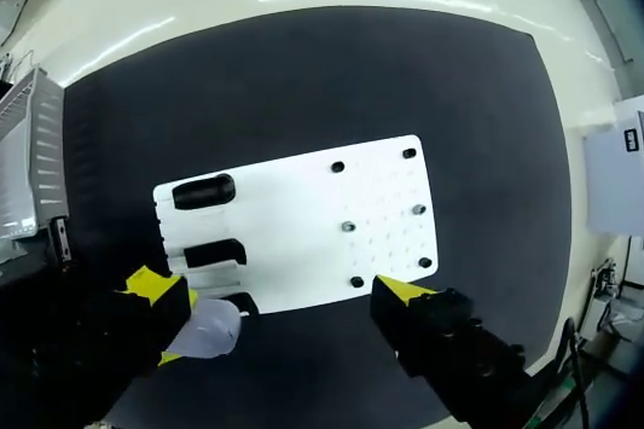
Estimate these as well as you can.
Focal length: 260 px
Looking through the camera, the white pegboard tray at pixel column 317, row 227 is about 251 mm away.
